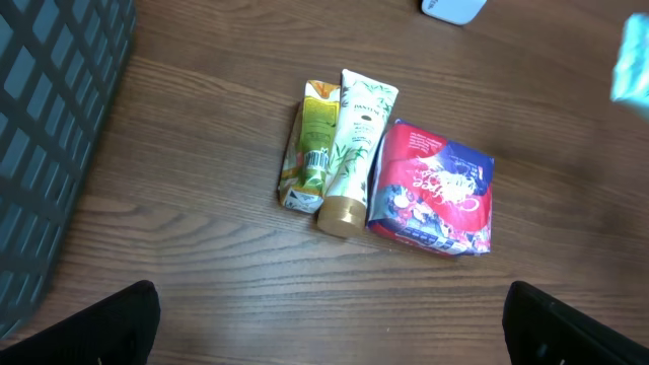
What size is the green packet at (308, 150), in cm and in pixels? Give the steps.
Real span ≈ 14.0 cm
Edges: (297, 209), (323, 82)
Apparent span = √((323 − 297)² + (209 − 82)²) = 130 px
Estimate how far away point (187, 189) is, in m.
0.334
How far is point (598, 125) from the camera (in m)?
0.541
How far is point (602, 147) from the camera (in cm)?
52.7
